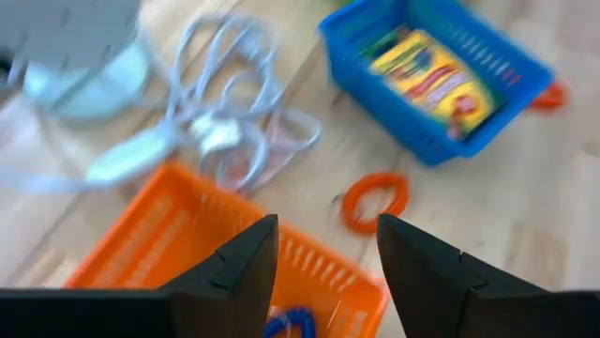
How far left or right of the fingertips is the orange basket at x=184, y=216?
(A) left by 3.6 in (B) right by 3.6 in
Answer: A
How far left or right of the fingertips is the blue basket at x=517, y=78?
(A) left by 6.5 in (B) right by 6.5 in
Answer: B
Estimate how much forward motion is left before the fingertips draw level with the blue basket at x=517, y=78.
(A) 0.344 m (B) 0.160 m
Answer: B
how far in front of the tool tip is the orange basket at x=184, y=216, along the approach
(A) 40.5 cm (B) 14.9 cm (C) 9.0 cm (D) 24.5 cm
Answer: C
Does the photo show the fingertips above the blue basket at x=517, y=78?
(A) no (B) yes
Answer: A
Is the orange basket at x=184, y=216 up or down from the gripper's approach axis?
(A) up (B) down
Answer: B
